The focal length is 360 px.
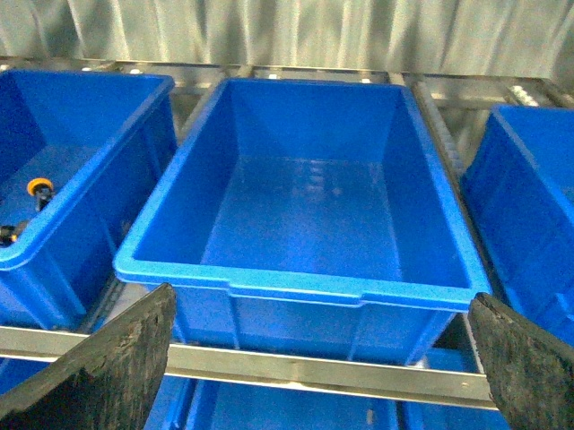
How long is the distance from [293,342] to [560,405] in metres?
0.359

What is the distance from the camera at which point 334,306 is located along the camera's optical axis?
349 millimetres

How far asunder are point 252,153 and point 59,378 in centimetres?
74.8

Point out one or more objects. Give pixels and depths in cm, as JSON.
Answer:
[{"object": "yellow button", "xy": [39, 188], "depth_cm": 63.6}]

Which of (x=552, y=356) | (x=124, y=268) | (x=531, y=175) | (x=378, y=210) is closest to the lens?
(x=552, y=356)

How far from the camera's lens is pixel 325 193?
0.698 metres

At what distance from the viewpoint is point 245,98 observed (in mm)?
717

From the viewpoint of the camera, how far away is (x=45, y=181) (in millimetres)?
646

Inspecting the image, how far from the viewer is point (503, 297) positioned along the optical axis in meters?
0.468

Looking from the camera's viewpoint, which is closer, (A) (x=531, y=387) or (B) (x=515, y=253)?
(A) (x=531, y=387)

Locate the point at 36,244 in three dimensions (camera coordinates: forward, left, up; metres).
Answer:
(0.354, 0.249, -0.023)

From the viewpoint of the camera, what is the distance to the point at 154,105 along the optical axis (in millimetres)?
584

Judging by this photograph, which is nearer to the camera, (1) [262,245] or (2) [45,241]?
(2) [45,241]

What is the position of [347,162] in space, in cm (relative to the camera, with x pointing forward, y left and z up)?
(78.5, -13.4, 12.9)

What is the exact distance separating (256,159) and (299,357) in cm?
48.5

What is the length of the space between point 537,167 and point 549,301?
0.178m

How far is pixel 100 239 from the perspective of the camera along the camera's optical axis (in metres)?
0.460

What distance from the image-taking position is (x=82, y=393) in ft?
0.205
